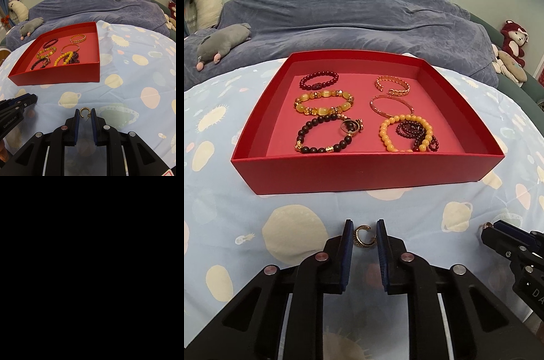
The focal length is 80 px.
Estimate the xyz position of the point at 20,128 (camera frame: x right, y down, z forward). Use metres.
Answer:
(-0.151, 0.088, 0.126)

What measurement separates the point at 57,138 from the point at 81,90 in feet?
0.331

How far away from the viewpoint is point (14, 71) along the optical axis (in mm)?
174

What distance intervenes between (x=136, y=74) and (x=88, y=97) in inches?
4.36

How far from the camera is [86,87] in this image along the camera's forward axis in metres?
0.154

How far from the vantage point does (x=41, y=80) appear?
162 mm

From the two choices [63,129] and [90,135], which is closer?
[63,129]

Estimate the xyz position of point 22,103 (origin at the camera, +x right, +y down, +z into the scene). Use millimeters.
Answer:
(-110, 25, 107)

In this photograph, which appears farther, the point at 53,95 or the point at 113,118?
the point at 53,95

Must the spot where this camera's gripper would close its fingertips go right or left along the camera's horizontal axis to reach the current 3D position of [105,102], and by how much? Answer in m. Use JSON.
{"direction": "right", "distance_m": 0.032}

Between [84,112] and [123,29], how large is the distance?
0.377 metres

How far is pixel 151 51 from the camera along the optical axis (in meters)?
0.192

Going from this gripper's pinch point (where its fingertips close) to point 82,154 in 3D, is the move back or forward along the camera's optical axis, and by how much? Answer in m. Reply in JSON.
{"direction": "back", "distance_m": 0.032}

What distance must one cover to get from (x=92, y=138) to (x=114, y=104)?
2.51 inches

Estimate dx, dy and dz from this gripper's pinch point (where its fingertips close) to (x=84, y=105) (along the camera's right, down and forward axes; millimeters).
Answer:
(-2, -12, 9)

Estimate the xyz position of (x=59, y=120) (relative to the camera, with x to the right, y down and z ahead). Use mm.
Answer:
(-48, 55, 129)

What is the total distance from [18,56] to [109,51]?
46.7cm

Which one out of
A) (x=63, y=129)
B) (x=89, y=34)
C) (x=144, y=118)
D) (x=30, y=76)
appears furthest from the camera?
(x=89, y=34)

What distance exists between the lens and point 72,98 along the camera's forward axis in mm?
147

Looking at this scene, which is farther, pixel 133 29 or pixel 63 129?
pixel 133 29

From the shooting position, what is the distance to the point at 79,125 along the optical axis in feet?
0.399

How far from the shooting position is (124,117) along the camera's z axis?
11.8 cm

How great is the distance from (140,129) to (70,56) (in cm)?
19.6

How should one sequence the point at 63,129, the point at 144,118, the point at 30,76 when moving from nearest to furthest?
the point at 63,129, the point at 144,118, the point at 30,76

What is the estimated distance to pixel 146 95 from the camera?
129 millimetres

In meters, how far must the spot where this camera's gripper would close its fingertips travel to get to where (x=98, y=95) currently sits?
0.039

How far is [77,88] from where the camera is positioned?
0.510 ft
